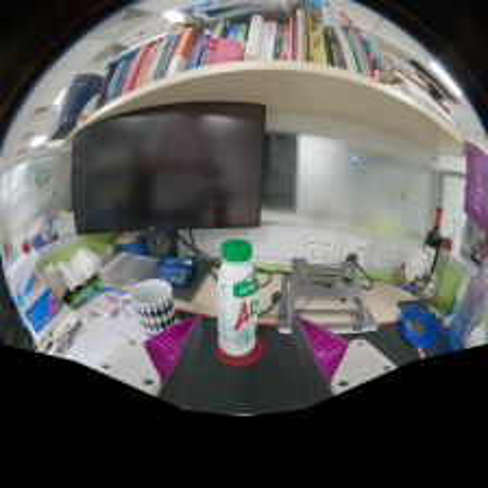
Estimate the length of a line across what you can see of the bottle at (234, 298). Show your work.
Real size ~ 5.6 cm
Opposite edges: (218, 298), (258, 298)
Size in pixels = 258 - 218 = 40 px
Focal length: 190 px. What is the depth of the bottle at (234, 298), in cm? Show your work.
Distance = focal length * real size / size in pixels = 190 * 5.6 / 40 = 26.6 cm
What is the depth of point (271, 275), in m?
0.55
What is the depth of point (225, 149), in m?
0.41
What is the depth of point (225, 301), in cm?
25.9
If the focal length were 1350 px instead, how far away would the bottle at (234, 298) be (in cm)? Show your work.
Distance = focal length * real size / size in pixels = 1350 * 5.6 / 40 = 189.0 cm
